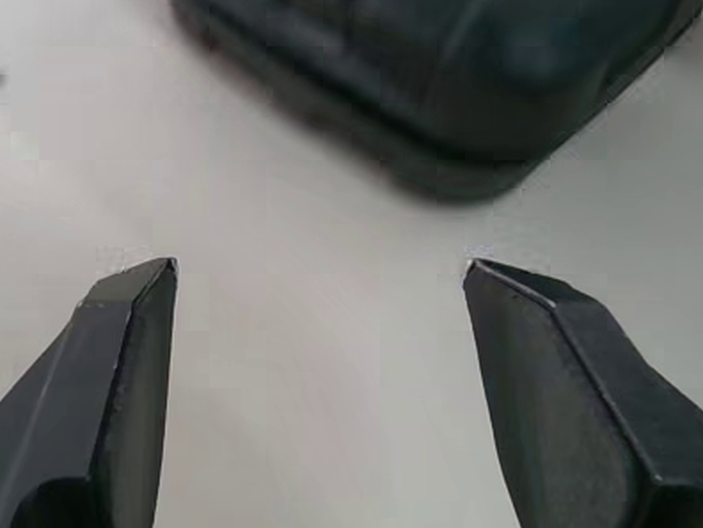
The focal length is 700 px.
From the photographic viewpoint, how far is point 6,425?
0.06m

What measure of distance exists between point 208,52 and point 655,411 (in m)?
0.18

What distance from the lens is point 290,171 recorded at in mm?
203

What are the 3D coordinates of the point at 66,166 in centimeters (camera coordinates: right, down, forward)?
(-8.3, -2.8, 19.6)

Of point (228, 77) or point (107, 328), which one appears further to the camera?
point (228, 77)

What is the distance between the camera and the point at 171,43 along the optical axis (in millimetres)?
217

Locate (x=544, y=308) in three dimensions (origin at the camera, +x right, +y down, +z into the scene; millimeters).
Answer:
(21, 5, 80)

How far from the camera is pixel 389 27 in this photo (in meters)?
0.18

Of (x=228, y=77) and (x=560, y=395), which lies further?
(x=228, y=77)

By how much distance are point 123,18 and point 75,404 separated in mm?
188

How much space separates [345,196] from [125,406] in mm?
141

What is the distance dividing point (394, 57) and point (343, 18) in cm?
1.7

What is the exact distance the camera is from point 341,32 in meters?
0.19

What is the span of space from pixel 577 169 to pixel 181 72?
0.405ft

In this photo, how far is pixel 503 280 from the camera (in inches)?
3.72

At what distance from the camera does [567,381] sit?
7.3cm

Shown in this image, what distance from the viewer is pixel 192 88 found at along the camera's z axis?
21.2 centimetres

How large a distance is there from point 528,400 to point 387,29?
12.4 centimetres

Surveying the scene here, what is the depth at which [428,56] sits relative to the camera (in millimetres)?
178

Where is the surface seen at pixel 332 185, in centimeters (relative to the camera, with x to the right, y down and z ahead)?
(-0.6, -2.2, 20.2)
